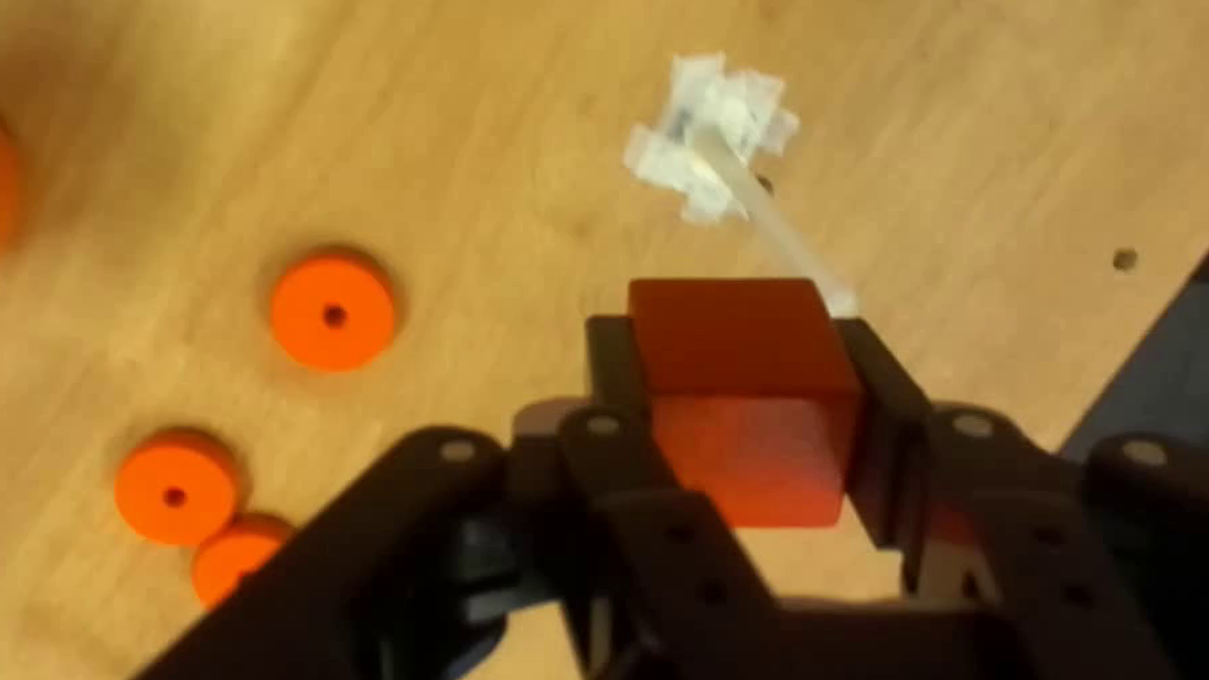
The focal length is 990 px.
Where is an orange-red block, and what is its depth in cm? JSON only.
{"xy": [755, 390], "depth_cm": 14.1}
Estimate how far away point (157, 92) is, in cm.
27.4
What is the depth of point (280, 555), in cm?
10.1
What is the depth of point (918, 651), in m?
0.091
